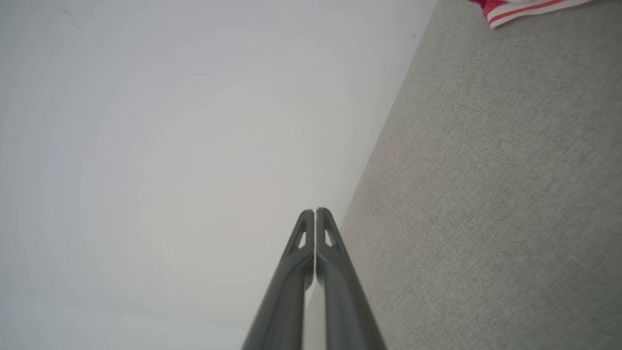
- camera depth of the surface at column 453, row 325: 179mm
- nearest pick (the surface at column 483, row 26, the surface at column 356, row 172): the surface at column 483, row 26
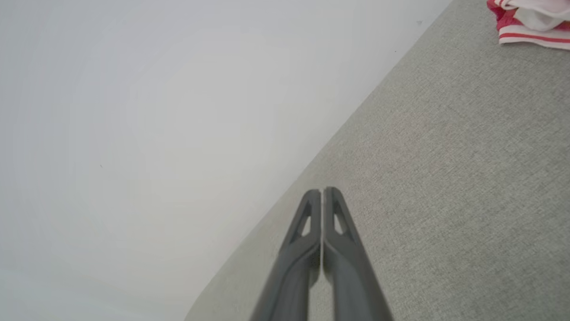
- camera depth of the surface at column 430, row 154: 237mm
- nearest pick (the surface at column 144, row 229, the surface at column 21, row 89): the surface at column 21, row 89
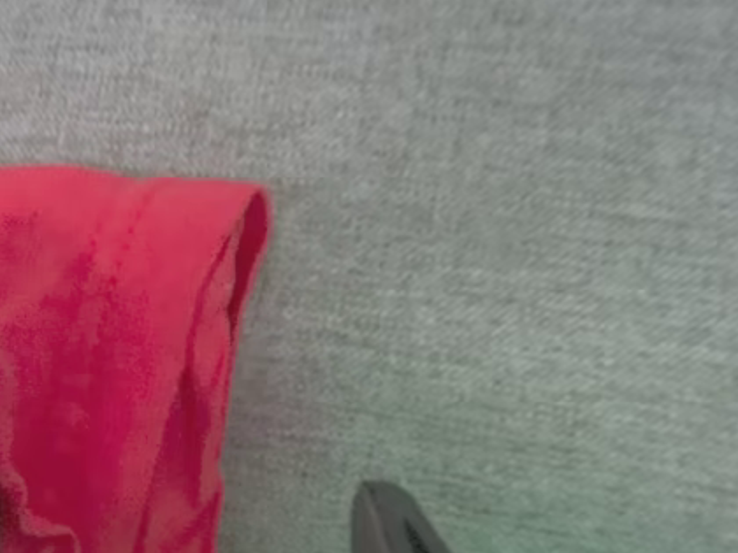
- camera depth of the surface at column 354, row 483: 125mm
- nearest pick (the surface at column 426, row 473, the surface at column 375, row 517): the surface at column 375, row 517
